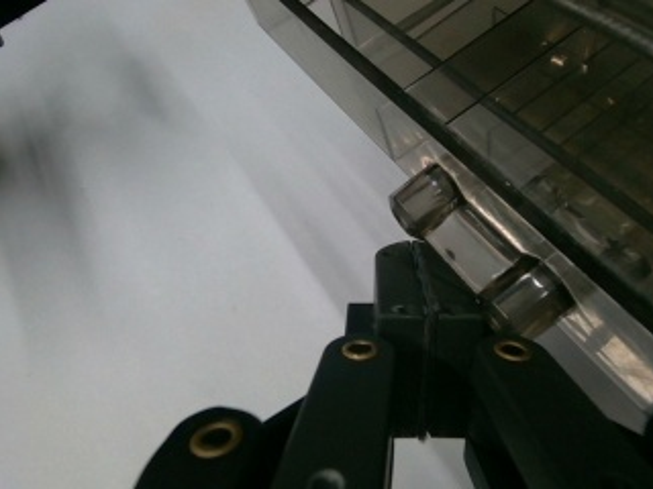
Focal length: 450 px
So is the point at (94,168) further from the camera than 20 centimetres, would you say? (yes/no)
yes

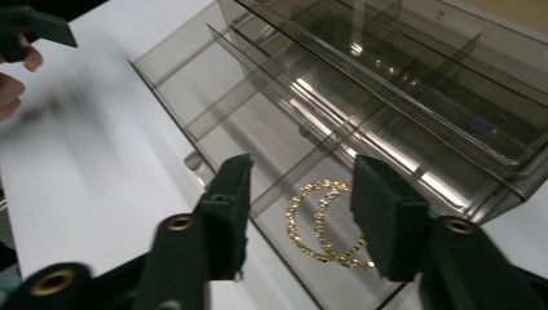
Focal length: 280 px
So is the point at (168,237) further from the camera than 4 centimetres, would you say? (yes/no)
yes

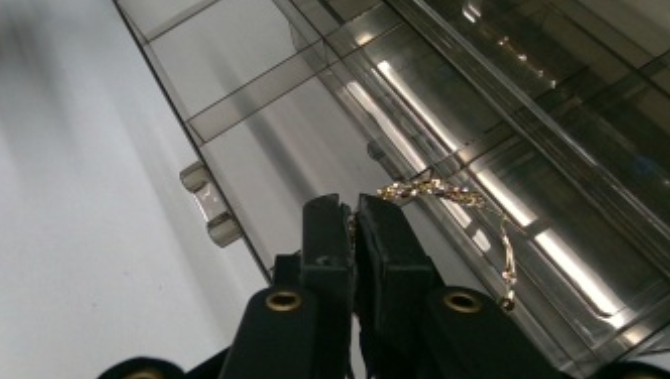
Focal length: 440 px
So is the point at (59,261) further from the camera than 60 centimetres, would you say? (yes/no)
no

